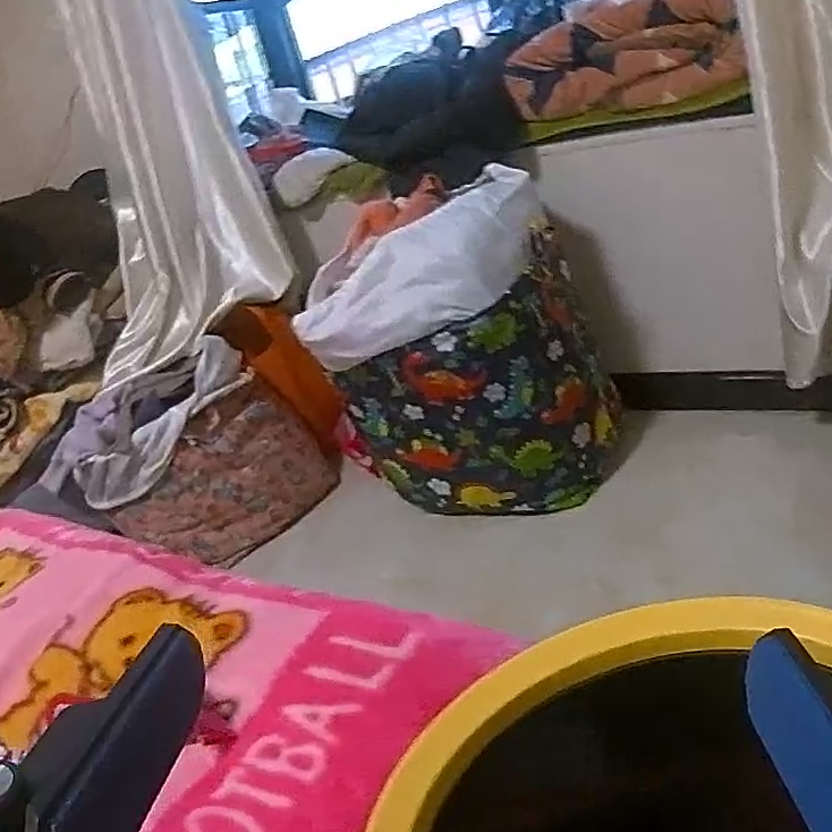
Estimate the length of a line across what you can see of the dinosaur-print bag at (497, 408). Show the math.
True span ≈ 50.0 cm
Edge pixels: (394, 488), (588, 339)
Span in pixels = √((588 - 394)² + (488 - 339)²) = 245 px
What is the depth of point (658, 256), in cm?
138.0
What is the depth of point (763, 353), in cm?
137.2
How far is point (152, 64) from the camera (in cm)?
151.6
